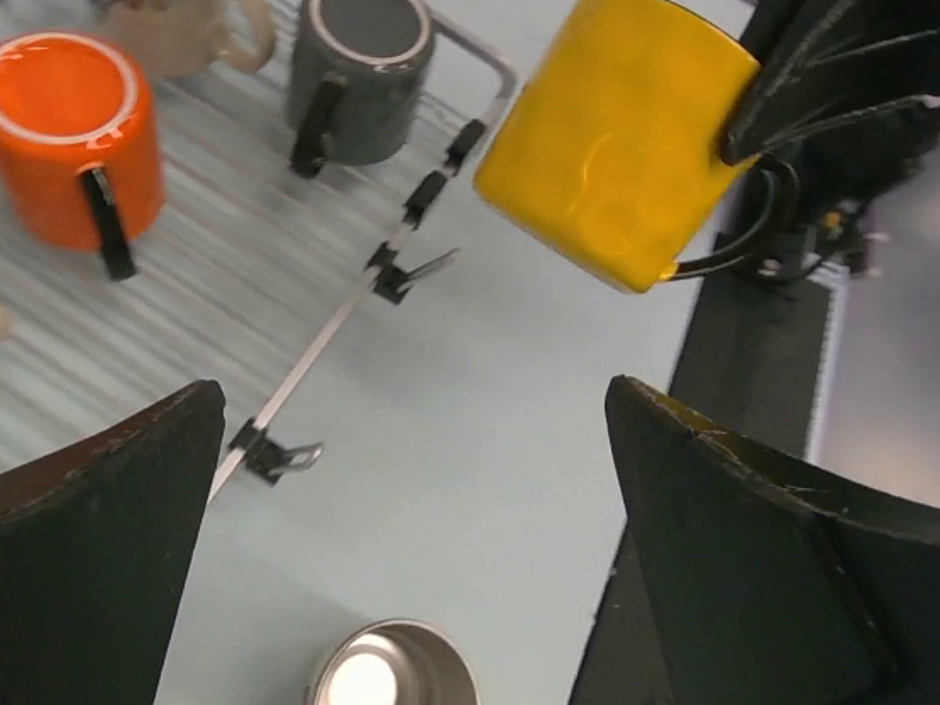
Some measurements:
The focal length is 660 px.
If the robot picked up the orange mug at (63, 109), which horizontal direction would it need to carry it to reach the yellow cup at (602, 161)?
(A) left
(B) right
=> B
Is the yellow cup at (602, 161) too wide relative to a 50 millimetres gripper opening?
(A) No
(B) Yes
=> B
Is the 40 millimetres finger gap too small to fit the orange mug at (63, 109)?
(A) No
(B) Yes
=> B
